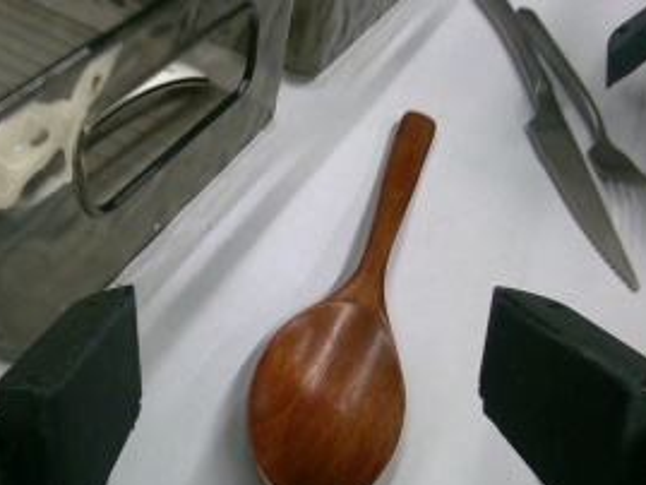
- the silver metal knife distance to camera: 25 cm.
